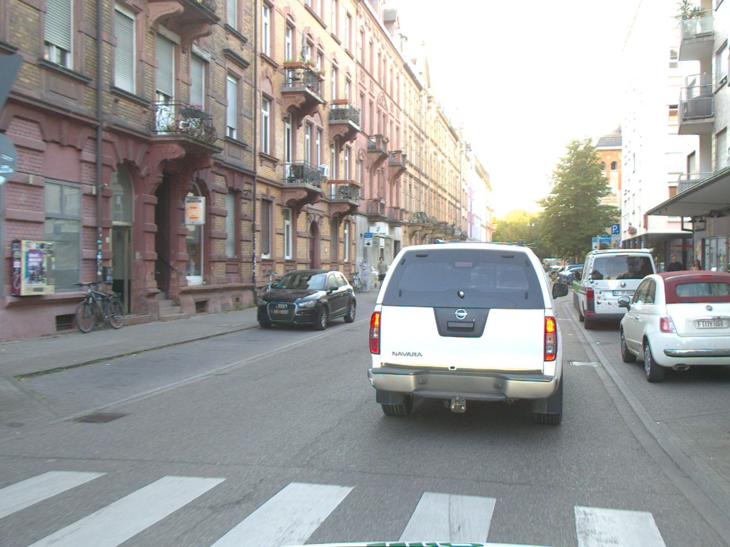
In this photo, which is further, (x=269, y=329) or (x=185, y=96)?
(x=185, y=96)

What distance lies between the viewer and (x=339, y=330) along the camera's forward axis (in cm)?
1803

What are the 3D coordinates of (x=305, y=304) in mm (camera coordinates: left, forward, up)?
(1461, 17970, -726)

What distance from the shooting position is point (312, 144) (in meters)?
32.9

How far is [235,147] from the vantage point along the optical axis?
964 inches

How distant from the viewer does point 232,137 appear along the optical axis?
24103mm

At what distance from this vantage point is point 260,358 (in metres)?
13.0

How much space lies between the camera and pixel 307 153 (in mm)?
32450

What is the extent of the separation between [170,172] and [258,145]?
6.43 m

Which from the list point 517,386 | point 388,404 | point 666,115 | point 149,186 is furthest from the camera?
point 666,115

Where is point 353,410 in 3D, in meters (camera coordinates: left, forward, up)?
(0.13, 7.90, -1.40)

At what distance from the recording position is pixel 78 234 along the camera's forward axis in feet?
53.7

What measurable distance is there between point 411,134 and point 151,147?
40.0 m

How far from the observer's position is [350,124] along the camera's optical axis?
35463mm

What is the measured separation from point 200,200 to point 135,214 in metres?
2.21

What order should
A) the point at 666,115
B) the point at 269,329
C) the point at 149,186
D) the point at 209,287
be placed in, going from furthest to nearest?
the point at 666,115, the point at 209,287, the point at 149,186, the point at 269,329

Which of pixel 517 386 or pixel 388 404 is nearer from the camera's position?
pixel 517 386

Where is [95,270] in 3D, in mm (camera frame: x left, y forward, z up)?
(6128, 16918, 67)

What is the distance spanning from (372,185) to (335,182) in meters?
9.54

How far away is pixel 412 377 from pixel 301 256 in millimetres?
24992

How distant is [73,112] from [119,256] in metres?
4.48

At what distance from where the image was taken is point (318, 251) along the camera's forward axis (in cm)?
3394

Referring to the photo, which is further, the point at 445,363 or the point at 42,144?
the point at 42,144
